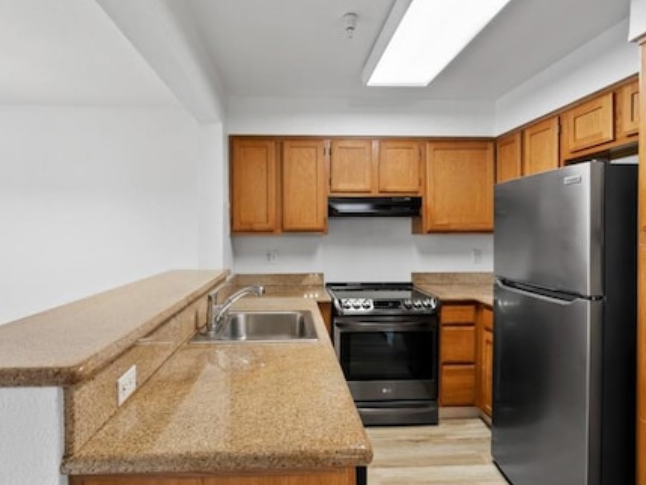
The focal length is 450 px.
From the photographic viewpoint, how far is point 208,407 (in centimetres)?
116

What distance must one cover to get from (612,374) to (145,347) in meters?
1.71

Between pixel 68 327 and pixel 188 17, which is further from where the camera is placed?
pixel 188 17

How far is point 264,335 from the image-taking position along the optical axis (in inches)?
94.2

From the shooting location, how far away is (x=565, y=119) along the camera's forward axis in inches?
109

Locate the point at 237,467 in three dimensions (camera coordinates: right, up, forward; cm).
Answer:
(-17, -46, 91)

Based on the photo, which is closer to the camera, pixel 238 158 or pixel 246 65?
pixel 246 65

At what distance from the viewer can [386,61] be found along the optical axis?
7.94ft

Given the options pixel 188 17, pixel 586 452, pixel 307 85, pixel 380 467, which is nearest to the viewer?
pixel 586 452

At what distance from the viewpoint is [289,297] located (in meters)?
3.12

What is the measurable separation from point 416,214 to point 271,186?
118 centimetres

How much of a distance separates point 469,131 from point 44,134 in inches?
137

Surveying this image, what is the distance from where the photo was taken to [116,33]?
2.37 m

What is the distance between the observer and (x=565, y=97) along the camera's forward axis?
2.75m

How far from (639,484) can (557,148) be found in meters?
1.89

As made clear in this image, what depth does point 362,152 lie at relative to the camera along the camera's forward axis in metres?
3.58

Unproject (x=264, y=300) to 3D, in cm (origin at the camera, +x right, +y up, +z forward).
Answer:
(-37, -36, 279)

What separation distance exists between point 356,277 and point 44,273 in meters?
2.62

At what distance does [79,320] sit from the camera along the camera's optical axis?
123 cm

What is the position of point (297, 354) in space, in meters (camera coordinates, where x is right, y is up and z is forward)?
(-0.10, -0.42, 1.68)

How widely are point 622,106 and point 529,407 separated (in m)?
1.58

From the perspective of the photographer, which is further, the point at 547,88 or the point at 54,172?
the point at 54,172

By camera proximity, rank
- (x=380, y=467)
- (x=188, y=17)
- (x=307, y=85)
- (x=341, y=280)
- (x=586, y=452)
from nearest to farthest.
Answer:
(x=586, y=452) → (x=188, y=17) → (x=380, y=467) → (x=307, y=85) → (x=341, y=280)
